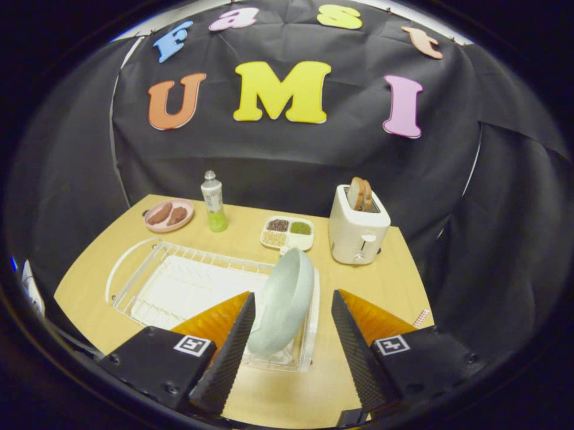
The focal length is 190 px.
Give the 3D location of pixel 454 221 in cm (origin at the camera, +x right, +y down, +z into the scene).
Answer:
(78.1, 2.6, 64.1)

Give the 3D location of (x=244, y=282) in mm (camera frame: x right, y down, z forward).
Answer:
(-102, 185, 426)

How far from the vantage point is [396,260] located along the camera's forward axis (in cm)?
53.0

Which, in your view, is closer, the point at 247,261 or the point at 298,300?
the point at 298,300

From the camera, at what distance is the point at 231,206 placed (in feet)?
2.576

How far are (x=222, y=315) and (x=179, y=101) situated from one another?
91.4cm

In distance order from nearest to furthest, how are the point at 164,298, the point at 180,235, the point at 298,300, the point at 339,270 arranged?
1. the point at 298,300
2. the point at 164,298
3. the point at 339,270
4. the point at 180,235

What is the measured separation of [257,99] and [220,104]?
0.151 metres

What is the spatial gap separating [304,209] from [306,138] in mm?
343

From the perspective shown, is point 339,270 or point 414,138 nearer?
point 339,270

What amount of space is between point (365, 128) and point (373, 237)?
471mm

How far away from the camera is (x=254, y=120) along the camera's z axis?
25.37 inches

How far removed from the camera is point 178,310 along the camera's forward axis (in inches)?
12.65

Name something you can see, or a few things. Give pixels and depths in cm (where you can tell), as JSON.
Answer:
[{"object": "white dish rack", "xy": [171, 280], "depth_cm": 39.5}, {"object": "bench", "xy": [86, 298]}]

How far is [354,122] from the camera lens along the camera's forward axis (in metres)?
0.600

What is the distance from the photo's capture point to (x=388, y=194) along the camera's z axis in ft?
2.411

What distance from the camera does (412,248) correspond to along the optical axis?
0.850 m

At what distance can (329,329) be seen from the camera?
1.111 feet
